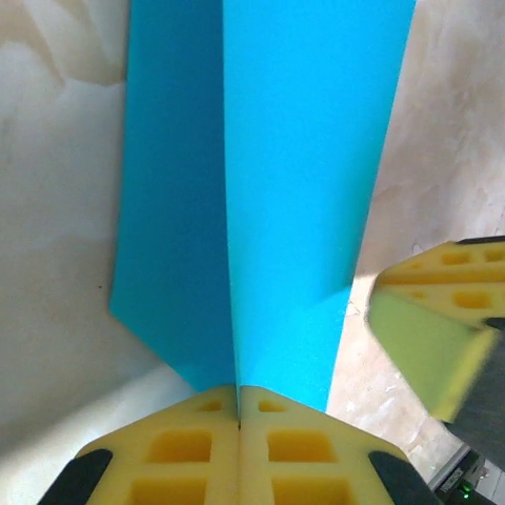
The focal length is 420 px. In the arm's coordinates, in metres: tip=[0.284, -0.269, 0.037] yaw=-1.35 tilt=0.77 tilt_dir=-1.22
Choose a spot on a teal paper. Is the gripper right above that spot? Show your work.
Teal paper: pixel (271, 286)
Going straight down, the gripper lands at: (202, 380)
Gap right in the picture ~ 0.030 m
Gap up in the picture ~ 0.014 m
Picture right, in the arm's axes = (cos(yaw), sin(yaw)) = (cos(-1.35), sin(-1.35)) = (0.219, -0.976)
Picture up, in the arm's axes = (-sin(yaw), cos(yaw)) = (0.976, 0.219)
Move = gap right * picture right + gap up * picture up = 0.030 * (0.219, -0.976) + 0.014 * (0.976, 0.219) = (0.020, -0.026) m
Goal = tip + move = (0.284, -0.269) + (0.020, -0.026) = (0.304, -0.295) m
Distance to move = sqrt(0.020**2 + (-0.026)**2) = 0.033 m
Lined up (within 0.02 m)? 0.033 >= 0.02, so no
